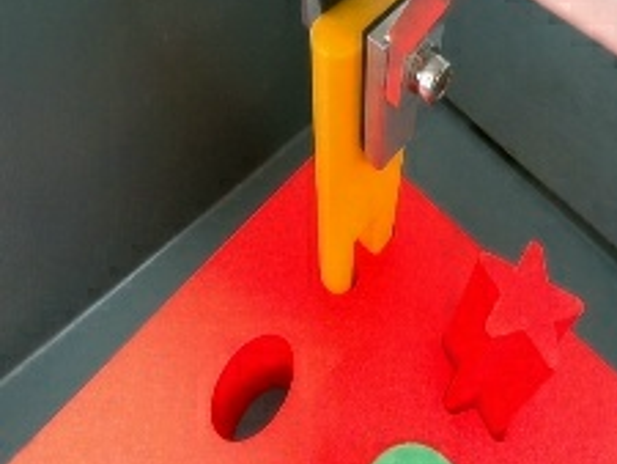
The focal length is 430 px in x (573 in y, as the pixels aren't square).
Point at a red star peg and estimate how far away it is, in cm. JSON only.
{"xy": [500, 344], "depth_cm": 14.5}
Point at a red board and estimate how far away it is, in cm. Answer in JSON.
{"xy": [141, 448], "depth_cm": 15.6}
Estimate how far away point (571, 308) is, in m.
0.149
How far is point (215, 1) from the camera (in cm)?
23.1
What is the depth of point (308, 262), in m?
0.199
